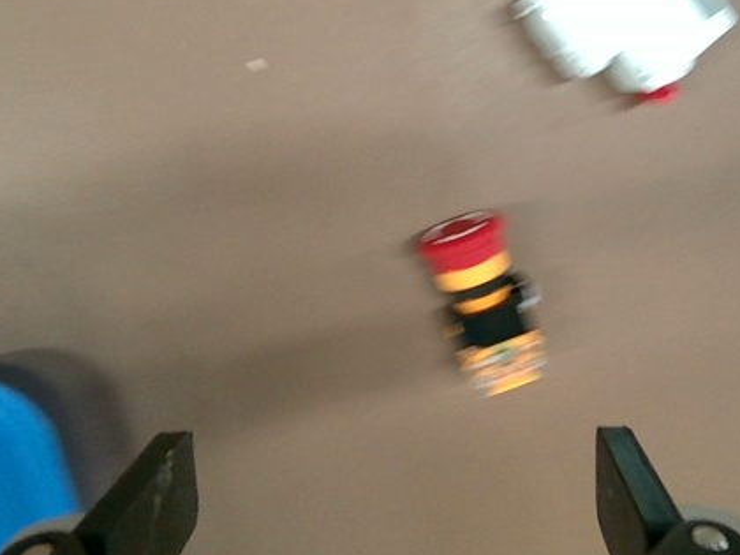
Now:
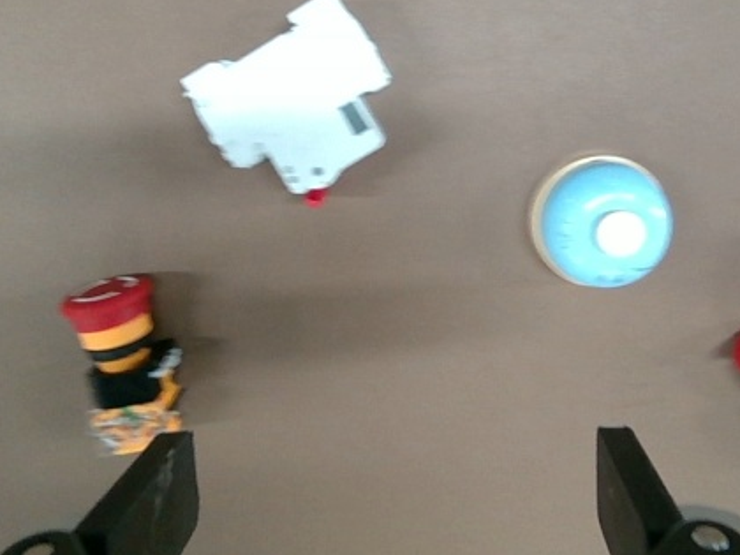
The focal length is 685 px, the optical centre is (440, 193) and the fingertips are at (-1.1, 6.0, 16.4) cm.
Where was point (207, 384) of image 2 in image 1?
[565, 310]
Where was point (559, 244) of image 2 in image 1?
out of view
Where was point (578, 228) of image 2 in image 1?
out of view
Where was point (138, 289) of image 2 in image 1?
[491, 226]
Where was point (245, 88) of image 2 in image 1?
out of view
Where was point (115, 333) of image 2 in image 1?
[476, 272]
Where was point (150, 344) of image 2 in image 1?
[510, 278]
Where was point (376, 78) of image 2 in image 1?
out of view
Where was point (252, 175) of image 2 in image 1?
[587, 87]
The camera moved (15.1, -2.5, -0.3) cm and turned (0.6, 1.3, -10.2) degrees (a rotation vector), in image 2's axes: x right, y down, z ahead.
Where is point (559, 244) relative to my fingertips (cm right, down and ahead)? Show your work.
In image 1: out of view, so can't triangulate
Estimated depth ≈ 30.9 cm
Right of the camera = (x - centre x) · depth / focal length = (559 - 440) · 30.9 / 685 = 5.4 cm
Down from the camera = (y - centre y) · depth / focal length = (244 - 193) · 30.9 / 685 = 2.3 cm
From the fingertips = (right, down, depth) - fingertips = (5.4, 2.3, 30.9) - (-1.1, 6.0, 16.4) = (6.5, -3.7, 14.5) cm
If I closed now, would that point be between the fingertips? no
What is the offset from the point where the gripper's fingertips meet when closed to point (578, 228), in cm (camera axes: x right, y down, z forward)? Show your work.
In image 1: out of view, so can't triangulate
Estimated depth ≈ 30.1 cm
Right of the camera = (x - centre x) · depth / focal length = (578 - 440) · 30.1 / 685 = 6.1 cm
Down from the camera = (y - centre y) · depth / focal length = (228 - 193) · 30.1 / 685 = 1.5 cm
From the fingertips = (right, down, depth) - fingertips = (6.1, 1.5, 30.1) - (-1.1, 6.0, 16.4) = (7.2, -4.5, 13.7) cm
If I closed now, would that point be between the fingertips? no
